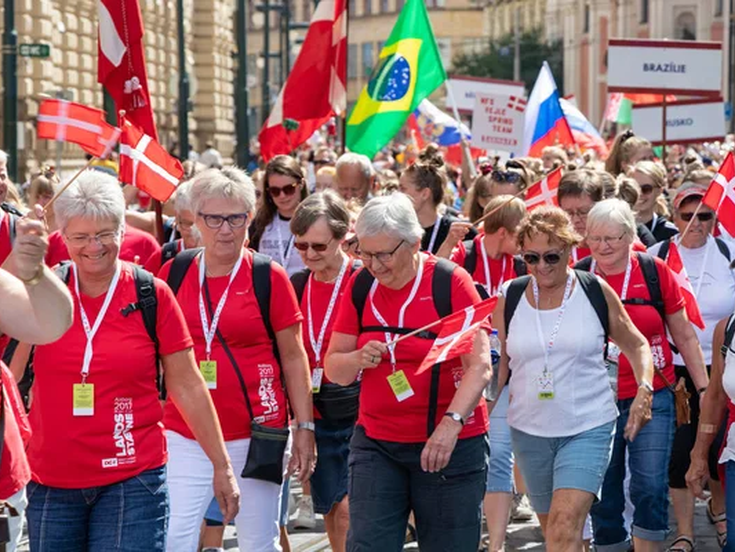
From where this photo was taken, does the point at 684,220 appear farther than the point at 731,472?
Yes

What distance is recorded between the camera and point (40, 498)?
8.94 metres

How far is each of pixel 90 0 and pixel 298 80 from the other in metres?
40.2

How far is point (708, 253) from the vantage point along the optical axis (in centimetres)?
1533

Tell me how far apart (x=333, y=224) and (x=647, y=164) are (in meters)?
5.76

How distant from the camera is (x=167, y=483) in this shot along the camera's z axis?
9978 millimetres

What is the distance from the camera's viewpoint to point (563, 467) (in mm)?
11347

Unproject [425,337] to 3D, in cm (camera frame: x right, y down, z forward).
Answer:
(21, 22, 1015)

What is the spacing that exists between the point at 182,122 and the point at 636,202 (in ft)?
105

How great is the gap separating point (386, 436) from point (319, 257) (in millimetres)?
2371

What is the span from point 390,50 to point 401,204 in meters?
14.7

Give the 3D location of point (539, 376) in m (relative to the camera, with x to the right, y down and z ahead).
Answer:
(0.71, 0.41, 11.46)

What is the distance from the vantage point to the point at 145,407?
9040 millimetres

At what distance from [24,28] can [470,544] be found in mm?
42284

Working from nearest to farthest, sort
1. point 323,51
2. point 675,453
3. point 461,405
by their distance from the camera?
point 461,405 → point 675,453 → point 323,51

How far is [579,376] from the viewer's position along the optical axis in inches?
450

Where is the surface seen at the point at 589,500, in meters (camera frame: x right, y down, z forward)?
(0.90, 0.90, 11.29)

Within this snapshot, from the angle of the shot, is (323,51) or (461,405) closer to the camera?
(461,405)

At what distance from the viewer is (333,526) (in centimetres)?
1291

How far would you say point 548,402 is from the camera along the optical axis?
11433 mm

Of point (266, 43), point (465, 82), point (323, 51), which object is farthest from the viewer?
point (266, 43)

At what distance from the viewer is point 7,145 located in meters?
34.1
